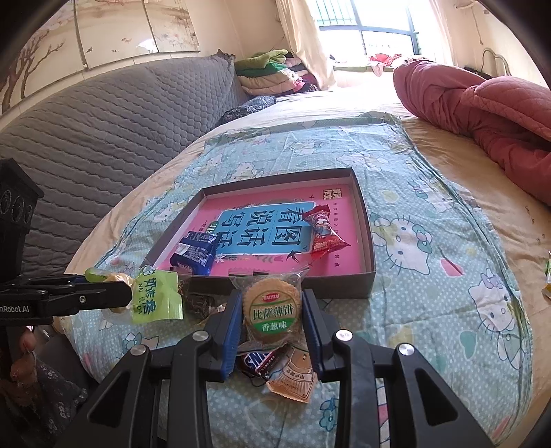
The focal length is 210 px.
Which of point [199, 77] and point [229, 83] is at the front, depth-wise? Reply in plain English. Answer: Looks like point [199, 77].
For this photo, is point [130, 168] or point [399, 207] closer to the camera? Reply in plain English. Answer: Point [399, 207] is closer to the camera.
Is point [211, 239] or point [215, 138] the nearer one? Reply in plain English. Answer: Going with point [211, 239].
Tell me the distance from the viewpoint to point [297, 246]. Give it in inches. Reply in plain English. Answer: The depth is 10.4 inches.
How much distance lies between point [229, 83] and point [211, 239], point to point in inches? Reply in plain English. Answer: I'd say 63.2 inches.
